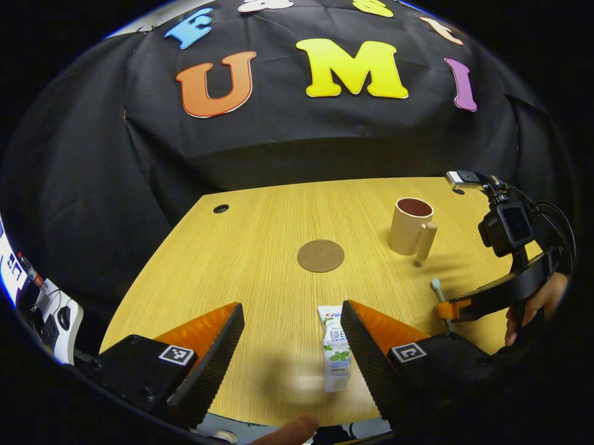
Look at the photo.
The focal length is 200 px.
Estimate depth: the wooden desk at [258, 247].
36.8 cm

Estimate how far from the lens the point at [440, 340] is.
6.1 cm

Less than 40 cm between the lens and the toothpaste tube at [336, 355]?
Yes

How much distance separates the camera from the point at [257, 214]?
46.8 cm

Which one is closer up, the point at [374, 177] or the cup at [412, 219]?
The cup at [412, 219]

